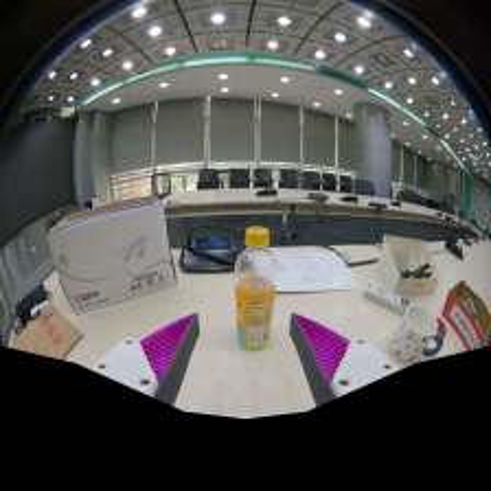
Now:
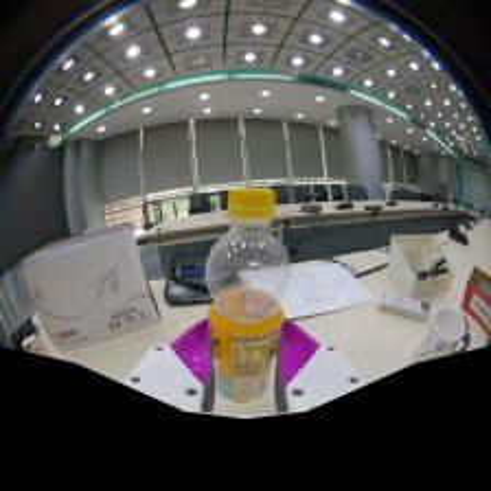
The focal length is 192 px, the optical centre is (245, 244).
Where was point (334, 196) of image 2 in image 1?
[342, 186]
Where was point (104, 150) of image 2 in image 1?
[117, 120]
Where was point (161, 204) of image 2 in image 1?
[170, 177]
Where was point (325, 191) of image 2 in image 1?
[334, 181]
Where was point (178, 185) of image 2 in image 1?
[189, 159]
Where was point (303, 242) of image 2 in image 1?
[306, 227]
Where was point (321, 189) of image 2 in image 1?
[329, 178]
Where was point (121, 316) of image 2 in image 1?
[143, 279]
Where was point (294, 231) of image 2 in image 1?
[299, 216]
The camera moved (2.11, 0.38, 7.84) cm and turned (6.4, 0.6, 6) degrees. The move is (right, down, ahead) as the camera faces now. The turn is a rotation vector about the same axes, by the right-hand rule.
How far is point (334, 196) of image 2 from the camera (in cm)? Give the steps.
Same point in image 1: (342, 186)
Lens distortion: too large to triangulate
Estimated depth ≈ 563.9 cm
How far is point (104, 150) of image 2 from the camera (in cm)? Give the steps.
Same point in image 1: (117, 120)
Lens distortion: too large to triangulate
Estimated depth ≈ 356.4 cm
